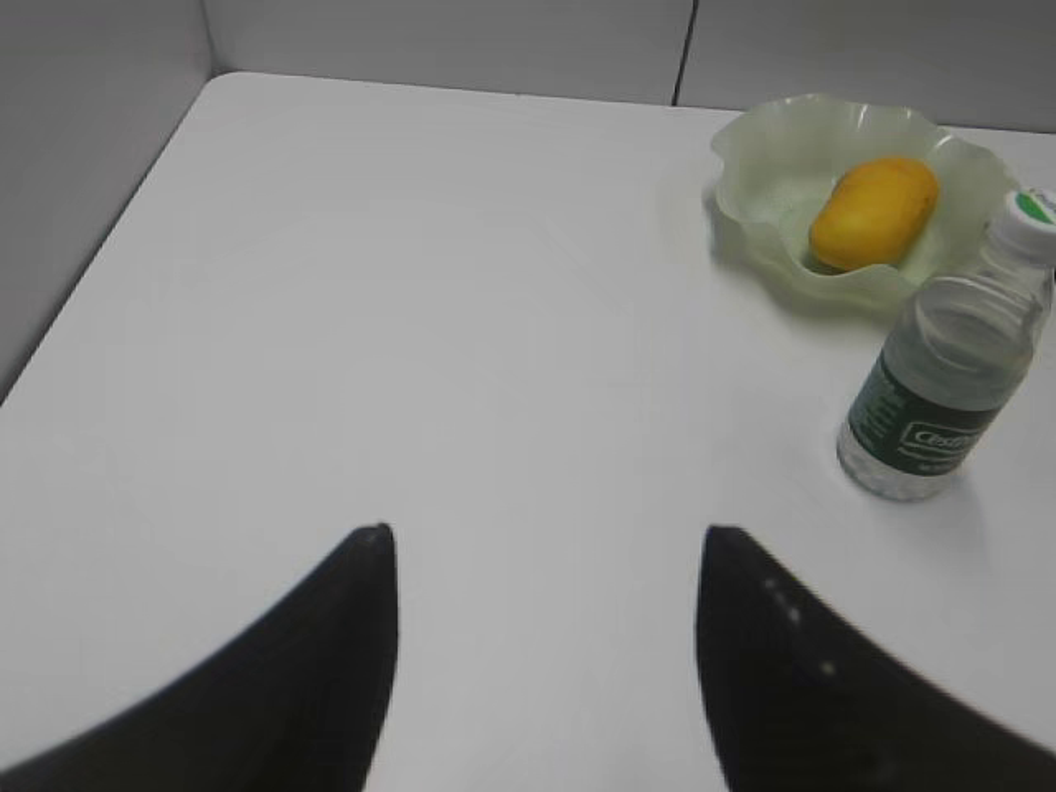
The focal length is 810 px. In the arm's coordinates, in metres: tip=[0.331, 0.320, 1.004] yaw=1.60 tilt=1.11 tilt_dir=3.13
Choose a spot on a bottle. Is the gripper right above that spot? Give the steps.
Bottle: at (954, 358)
Spot straight below the gripper: below the picture
Gap right in the picture ≈ 0.199 m
Gap up in the picture ≈ 0.194 m
Picture right, in the arm's axes = (cos(yaw), sin(yaw)) = (cos(1.60), sin(1.60)) = (-0.029, 1.000)
Picture up, in the arm's axes = (-sin(yaw), cos(yaw)) = (-1.000, -0.029)
Move = gap right × picture right + gap up × picture up = 0.199 × (-0.029, 1.000) + 0.194 × (-1.000, -0.029) = (-0.200, 0.193) m
New position = tip + move = (0.331, 0.320) + (-0.200, 0.193) = (0.131, 0.513) m
Length of the move = √((-0.200)² + 0.193²) = 0.278 m
Lined up (within 0.02 m)? 0.278 ≥ 0.02, so no
